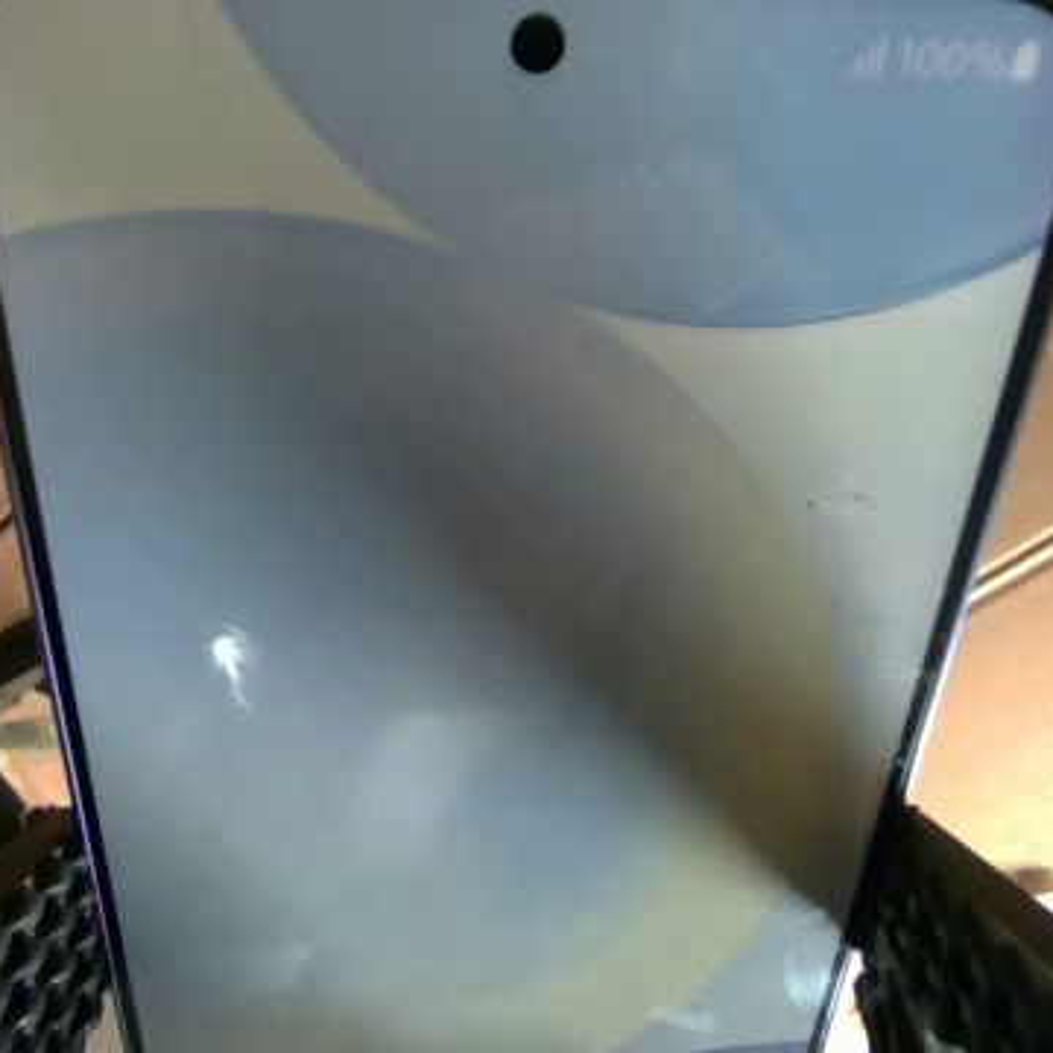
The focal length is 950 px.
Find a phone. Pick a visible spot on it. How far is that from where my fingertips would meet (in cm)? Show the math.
Where the fingertips would meet: pixel (449, 865), depth ≈ 9.5 cm
Phone: pixel (519, 305), depth ≈ 6.7 cm
Forward = object depth - fingertip depth = 6.7 - 9.5 = -2.8 cm
Right of the fingertips ≈ 0.5 cm
Down from the fingertips ≈ -4.9 cm
Distance = sqrt(forward^2 + right^2 + down^2) = sqrt((-2.8)^2 + 0.5^2 + (-4.9)^2) = 5.7 cm
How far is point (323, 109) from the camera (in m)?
0.062
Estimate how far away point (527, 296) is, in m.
0.067
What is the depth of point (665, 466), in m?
0.072
